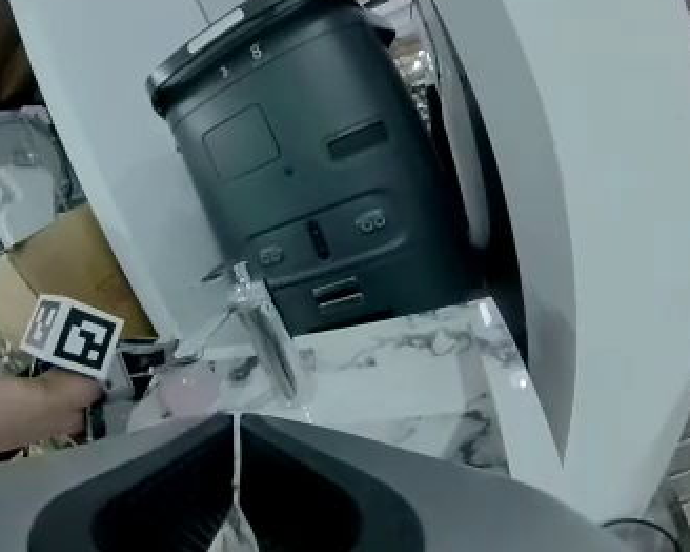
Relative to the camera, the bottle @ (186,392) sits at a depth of 0.386 m.
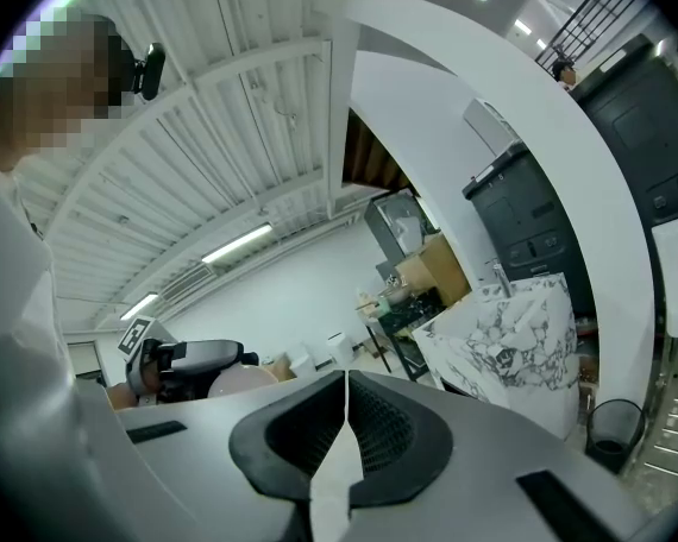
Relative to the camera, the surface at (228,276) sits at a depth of 3.378 m.
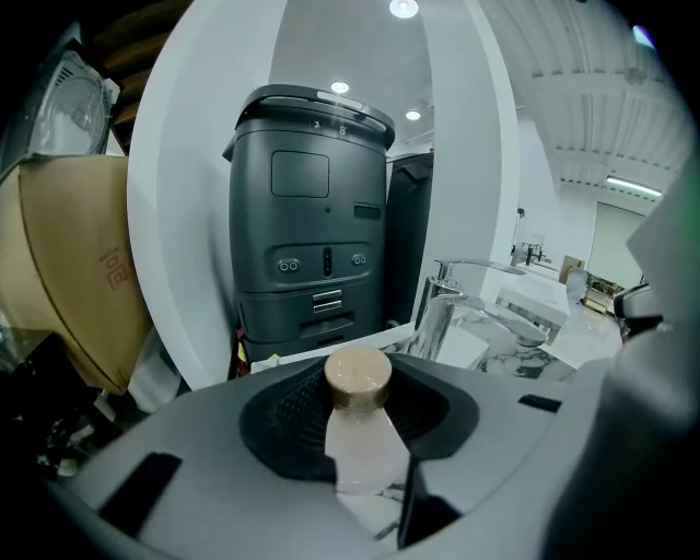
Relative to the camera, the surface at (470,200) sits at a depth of 0.395 m.
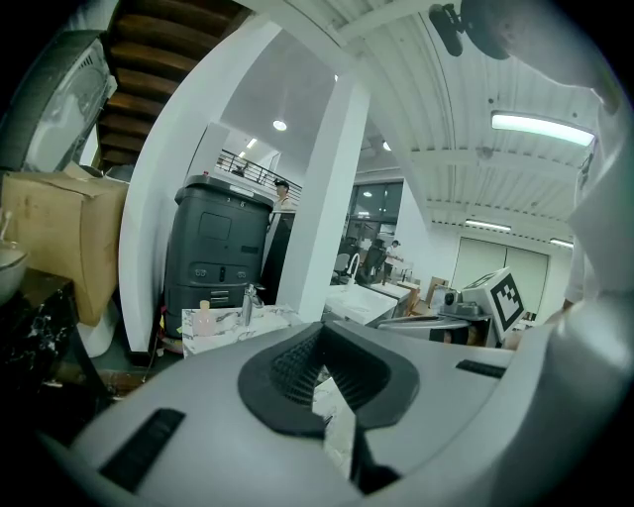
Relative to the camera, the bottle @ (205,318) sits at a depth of 0.400 m.
